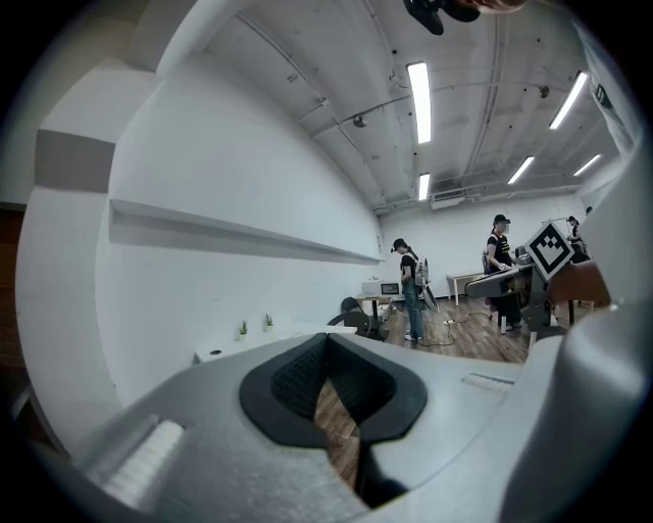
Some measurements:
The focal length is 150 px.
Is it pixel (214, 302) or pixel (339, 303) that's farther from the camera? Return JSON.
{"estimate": "pixel (339, 303)"}
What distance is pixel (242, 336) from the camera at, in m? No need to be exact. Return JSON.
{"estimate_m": 0.8}
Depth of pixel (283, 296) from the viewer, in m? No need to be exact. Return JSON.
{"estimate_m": 1.3}
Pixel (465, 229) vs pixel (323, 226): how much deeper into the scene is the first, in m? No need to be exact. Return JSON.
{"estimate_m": 2.1}
